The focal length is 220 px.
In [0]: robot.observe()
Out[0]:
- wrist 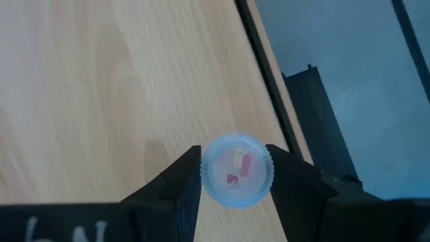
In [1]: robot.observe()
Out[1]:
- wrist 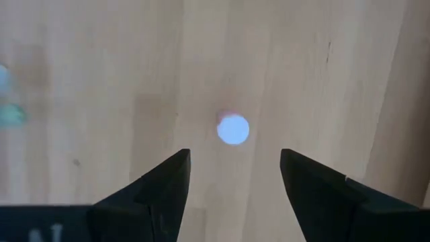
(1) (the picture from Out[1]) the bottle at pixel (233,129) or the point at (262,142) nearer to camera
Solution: The bottle at pixel (233,129) is nearer the lens.
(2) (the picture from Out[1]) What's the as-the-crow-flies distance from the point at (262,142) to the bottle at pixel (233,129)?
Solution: About 8.1 cm apart.
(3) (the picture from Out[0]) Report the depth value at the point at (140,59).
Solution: It's roughly 16.7 cm from the lens.
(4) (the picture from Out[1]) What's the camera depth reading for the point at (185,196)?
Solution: Somewhere near 9.2 cm.
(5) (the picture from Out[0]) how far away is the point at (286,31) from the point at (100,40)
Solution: approx 109.9 cm
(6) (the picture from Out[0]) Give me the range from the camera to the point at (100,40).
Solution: Approximately 16.4 cm.
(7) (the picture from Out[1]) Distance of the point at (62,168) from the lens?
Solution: Looks like 25.9 cm.
